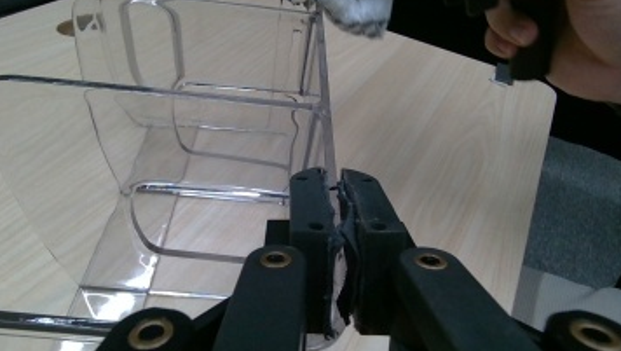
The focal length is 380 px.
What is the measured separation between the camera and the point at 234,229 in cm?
26.3

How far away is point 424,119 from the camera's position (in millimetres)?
380

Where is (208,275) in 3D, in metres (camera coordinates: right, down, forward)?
(-0.065, 0.063, 0.237)

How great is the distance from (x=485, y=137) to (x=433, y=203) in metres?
0.116

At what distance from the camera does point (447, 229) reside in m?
0.284

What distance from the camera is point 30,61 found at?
38.3cm

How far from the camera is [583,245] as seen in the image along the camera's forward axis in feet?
3.604

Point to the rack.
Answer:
(147, 149)

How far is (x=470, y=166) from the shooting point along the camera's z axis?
0.336m

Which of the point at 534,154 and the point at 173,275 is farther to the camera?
the point at 534,154

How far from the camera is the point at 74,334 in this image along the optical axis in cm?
8.5

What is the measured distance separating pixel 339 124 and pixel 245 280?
0.305m

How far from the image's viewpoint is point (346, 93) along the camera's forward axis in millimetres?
397

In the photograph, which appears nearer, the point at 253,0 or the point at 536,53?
the point at 536,53

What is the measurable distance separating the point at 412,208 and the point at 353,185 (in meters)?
0.208

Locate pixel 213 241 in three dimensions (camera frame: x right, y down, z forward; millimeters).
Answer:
(-66, 45, 255)

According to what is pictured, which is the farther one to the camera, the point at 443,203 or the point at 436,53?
the point at 436,53

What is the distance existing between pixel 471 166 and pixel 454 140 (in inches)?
1.40
